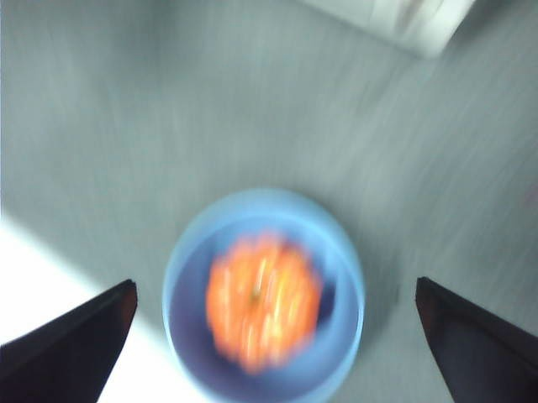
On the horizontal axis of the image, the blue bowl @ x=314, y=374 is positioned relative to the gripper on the right.
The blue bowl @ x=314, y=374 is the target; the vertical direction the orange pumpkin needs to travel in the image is down.
